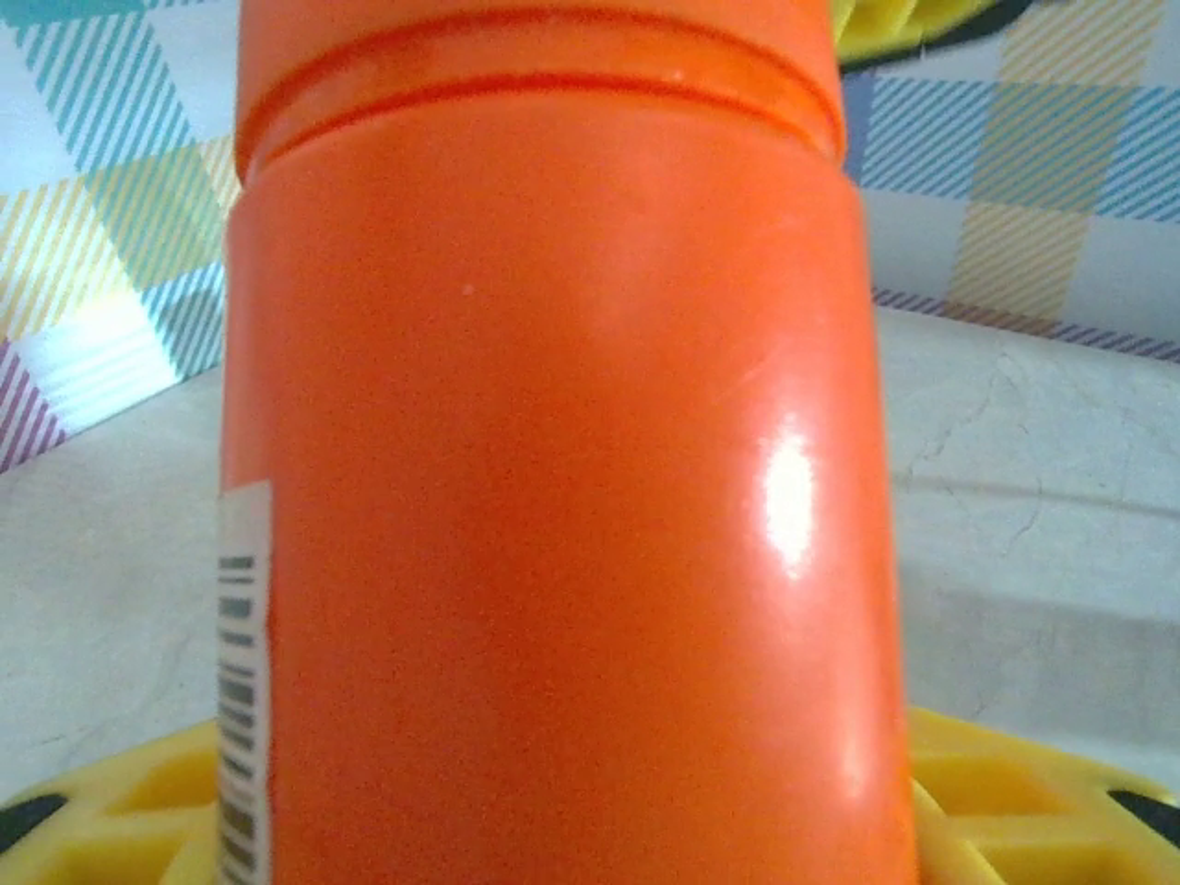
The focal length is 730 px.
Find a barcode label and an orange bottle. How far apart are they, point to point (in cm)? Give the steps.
Barcode label: at (244, 566), depth ≈ 5.2 cm
Orange bottle: at (559, 618), depth ≈ 4.5 cm
Gap across the image ≈ 2.3 cm
Depth gap = 5.2 - 4.5 = 0.7 cm
Distance = √(gap across the image² + depth gap²) = √(2.3² + 0.7²) = 2.4 cm
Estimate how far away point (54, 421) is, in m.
0.520
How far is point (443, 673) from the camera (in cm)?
4.6
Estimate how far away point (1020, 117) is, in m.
0.535
